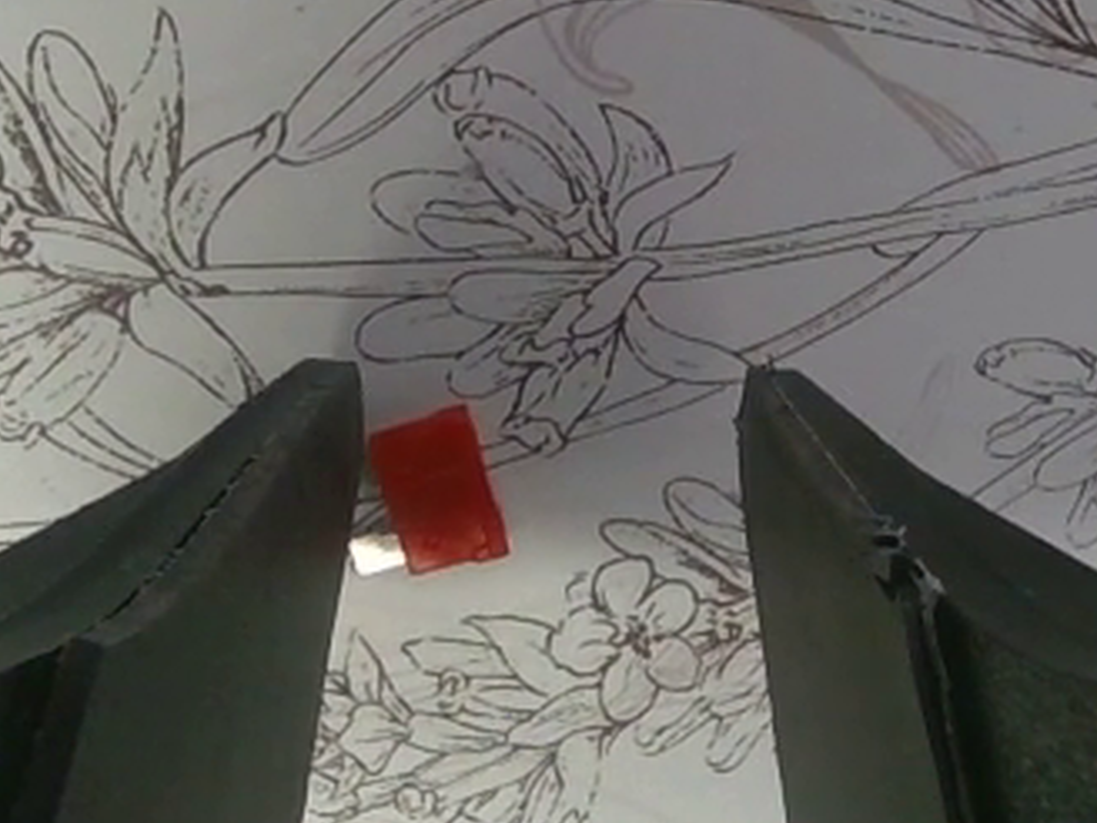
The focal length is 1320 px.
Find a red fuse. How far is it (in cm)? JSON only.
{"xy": [429, 463], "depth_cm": 15.5}
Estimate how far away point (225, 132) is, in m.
0.145
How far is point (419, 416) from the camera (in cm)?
15.6
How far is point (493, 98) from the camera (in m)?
0.149
